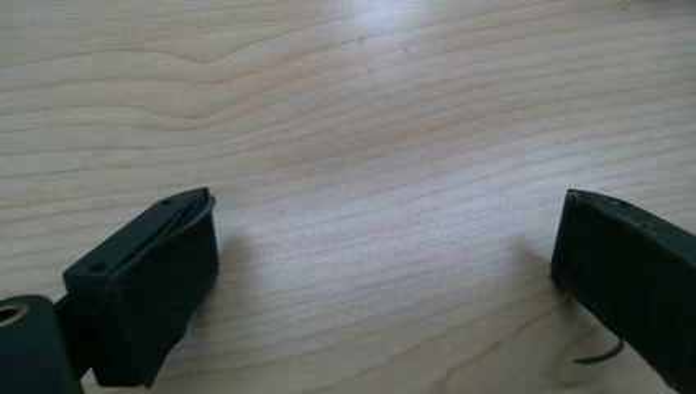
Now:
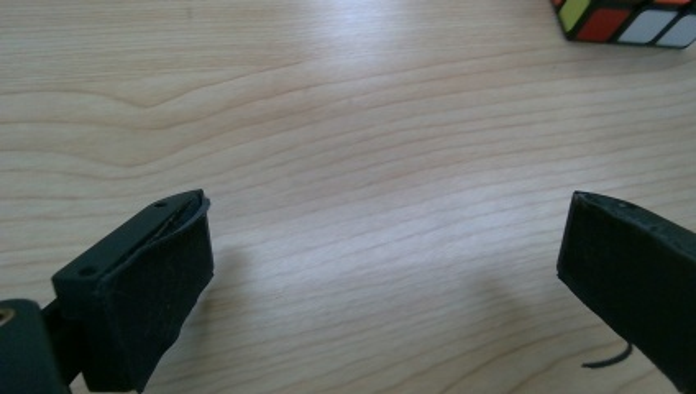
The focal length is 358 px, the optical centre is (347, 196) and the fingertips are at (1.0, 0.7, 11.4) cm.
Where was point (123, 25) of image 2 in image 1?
out of view
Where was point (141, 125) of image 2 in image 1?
[203, 79]
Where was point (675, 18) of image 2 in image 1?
out of view
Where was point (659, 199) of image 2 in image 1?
out of view
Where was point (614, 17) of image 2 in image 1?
out of view
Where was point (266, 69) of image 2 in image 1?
[319, 23]
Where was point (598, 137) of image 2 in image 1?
[677, 79]
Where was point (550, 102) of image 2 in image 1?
[620, 45]
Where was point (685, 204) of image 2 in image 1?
out of view
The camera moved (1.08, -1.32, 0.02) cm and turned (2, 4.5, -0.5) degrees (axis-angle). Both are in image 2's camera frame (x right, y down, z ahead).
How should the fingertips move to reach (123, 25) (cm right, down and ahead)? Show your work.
Match in image 1: out of view, so can't triangulate
Estimated depth ≈ 14.8 cm
Right of the camera ≈ -9.4 cm
Down from the camera ≈ -7.2 cm
From the fingertips = (right, down, depth) − fingertips = (-9.4, -7.2, 14.8) − (1.0, 0.7, 11.4) = (-10.4, -7.9, 3.4) cm
Between the fingers? no
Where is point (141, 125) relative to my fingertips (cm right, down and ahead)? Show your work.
Match in image 1: (203, 79)
Lens distortion: small
Without the rotation = (203, 79) rotated by (-2, -4.5, 0.5) degrees = (172, 87)
Disparity in y = 87 − 125 = -38 px
Pixels from centre = 87 − 196 = -109 px
Depth = (focal length × move down − pixels from centre × move ahead) ÷ disparity = (358 × (-1.32) − (-109) × 0.02) ÷ (-38) = (-472.56 − (-2.18)) ÷ (-38) = -470.38 ÷ (-38) = 12.4 cm
Right of the camera = (x − centre x) × depth ÷ focal length = (141 − 347) × 12.4 ÷ 358 = -7.1 cm
Down from the camera = (y − centre y) × depth ÷ focal length = (125 − 196) × 12.4 ÷ 358 = -2.5 cm
From the fingertips = (right, down, depth) − fingertips = (-7.1, -2.5, 12.4) − (1.0, 0.7, 11.4) = (-8.1, -3.2, 1.0) cm
Between the fingers? no
